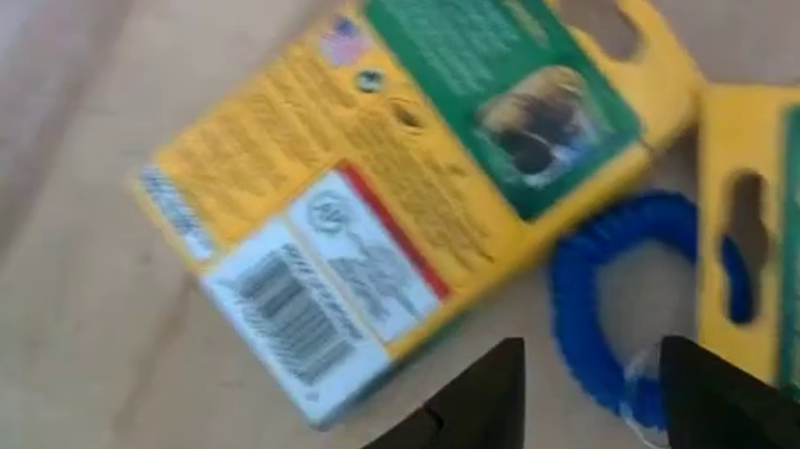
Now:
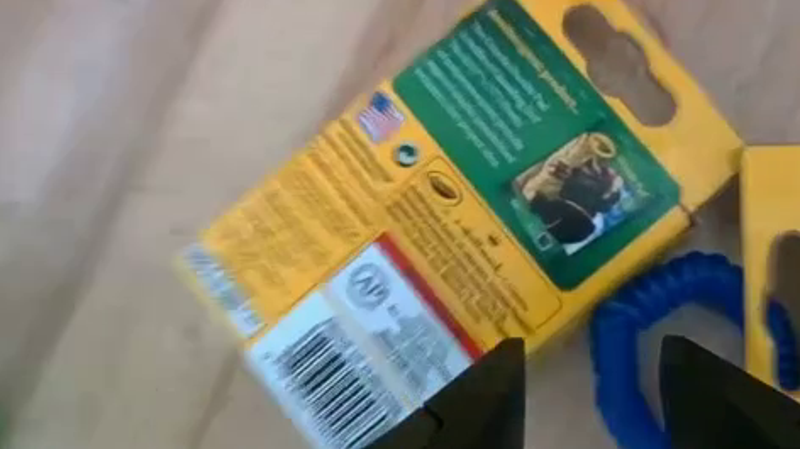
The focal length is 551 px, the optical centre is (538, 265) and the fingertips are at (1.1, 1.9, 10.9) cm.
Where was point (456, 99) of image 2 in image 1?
[422, 25]
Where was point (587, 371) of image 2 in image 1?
[544, 301]
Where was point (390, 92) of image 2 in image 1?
[354, 15]
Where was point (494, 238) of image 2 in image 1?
[457, 168]
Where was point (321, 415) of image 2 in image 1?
[277, 339]
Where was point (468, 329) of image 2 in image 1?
[428, 258]
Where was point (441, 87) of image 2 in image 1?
[407, 12]
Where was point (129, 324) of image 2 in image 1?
[79, 247]
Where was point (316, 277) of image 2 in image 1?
[274, 202]
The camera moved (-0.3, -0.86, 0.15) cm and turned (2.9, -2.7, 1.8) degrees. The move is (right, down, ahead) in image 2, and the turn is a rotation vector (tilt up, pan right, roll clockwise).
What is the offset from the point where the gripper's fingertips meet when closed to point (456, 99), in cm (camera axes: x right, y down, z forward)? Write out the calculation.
In image 1: (422, 25)
Lens distortion: small
Corrected for the turn = (422, 25) rotated by (-2.9, 2.7, -1.8) degrees = (444, 63)
Disparity in y = 63 − 99 = -36 px
Pixels from centre = 63 − 265 = -202 px
Depth = (focal length × move down − pixels from centre × move ahead) ÷ disparity = (551 × (-0.86) − (-202) × 0.15) ÷ (-36) = (-473.86 − (-30.3)) ÷ (-36) = -443.56 ÷ (-36) = 12.3 cm
Right of the camera = (x − centre x) × depth ÷ focal length = (456 − 538) × 12.3 ÷ 551 = -1.8 cm
Down from the camera = (y − centre y) × depth ÷ focal length = (99 − 265) × 12.3 ÷ 551 = -3.7 cm
From the fingertips = (right, down, depth) − fingertips = (-1.8, -3.7, 12.3) − (1.1, 1.9, 10.9) = (-2.9, -5.6, 1.4) cm
Would closing now pinch that exact spot? no
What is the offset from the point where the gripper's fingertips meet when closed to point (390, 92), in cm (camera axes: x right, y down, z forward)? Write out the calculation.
In image 1: (354, 15)
Lens distortion: small
Corrected for the turn = (354, 15) rotated by (-2.9, 2.7, -1.8) degrees = (379, 56)
Disparity in y = 56 − 92 = -36 px
Pixels from centre = 56 − 265 = -209 px
Depth = (focal length × move down − pixels from centre × move ahead) ÷ disparity = (551 × (-0.86) − (-209) × 0.15) ÷ (-36) = (-473.86 − (-31.35)) ÷ (-36) = -442.51 ÷ (-36) = 12.3 cm
Right of the camera = (x − centre x) × depth ÷ focal length = (390 − 538) × 12.3 ÷ 551 = -3.3 cm
Down from the camera = (y − centre y) × depth ÷ focal length = (92 − 265) × 12.3 ÷ 551 = -3.9 cm
From the fingertips = (right, down, depth) − fingertips = (-3.3, -3.9, 12.3) − (1.1, 1.9, 10.9) = (-4.4, -5.8, 1.4) cm
Would closing now pinch that exact spot? no
